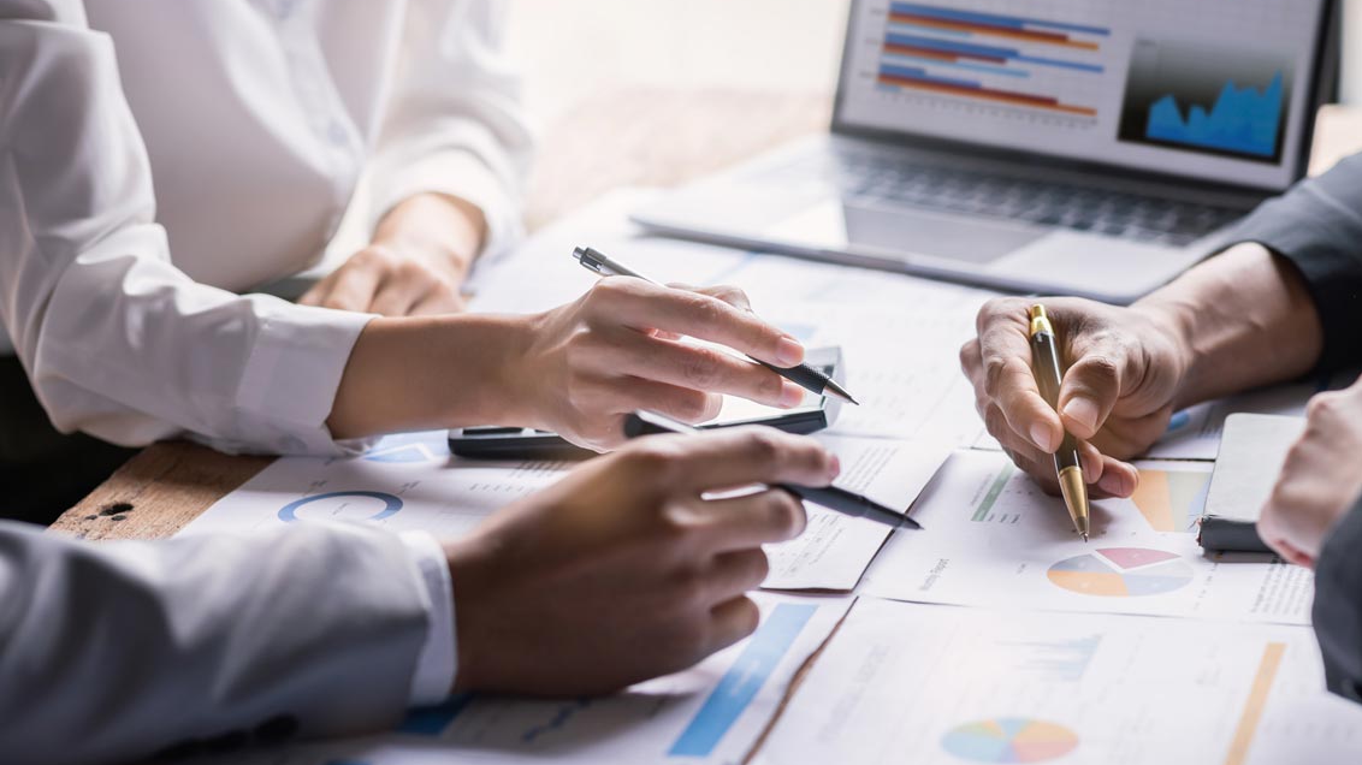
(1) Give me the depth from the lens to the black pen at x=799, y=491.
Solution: About 1038mm from the camera.
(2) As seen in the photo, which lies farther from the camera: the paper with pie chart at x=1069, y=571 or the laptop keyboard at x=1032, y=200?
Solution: Looks like the laptop keyboard.
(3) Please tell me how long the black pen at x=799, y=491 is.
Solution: 145mm end to end.
